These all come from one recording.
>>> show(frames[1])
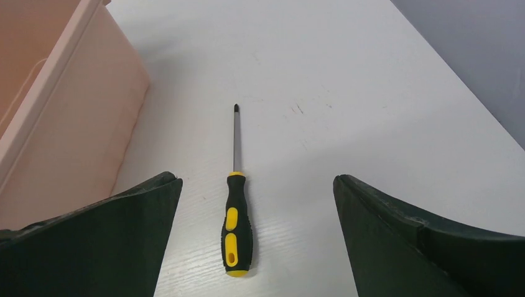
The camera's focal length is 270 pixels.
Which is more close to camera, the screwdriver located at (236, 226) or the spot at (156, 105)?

the screwdriver located at (236, 226)

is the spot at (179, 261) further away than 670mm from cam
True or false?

false

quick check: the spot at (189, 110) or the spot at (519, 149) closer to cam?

the spot at (519, 149)

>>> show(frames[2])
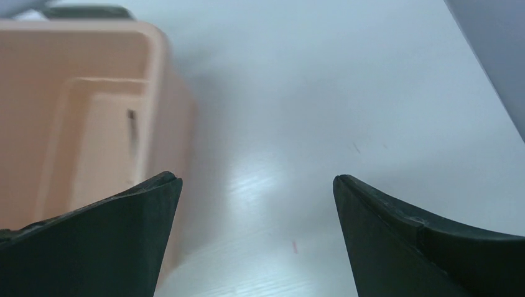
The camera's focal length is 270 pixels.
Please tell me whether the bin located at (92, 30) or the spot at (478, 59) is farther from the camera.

the spot at (478, 59)

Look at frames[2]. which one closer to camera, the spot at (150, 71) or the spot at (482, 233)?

the spot at (482, 233)

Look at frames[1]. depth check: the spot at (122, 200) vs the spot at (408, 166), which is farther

the spot at (408, 166)

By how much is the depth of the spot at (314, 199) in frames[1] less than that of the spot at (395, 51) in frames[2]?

76mm

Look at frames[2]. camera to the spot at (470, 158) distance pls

320mm

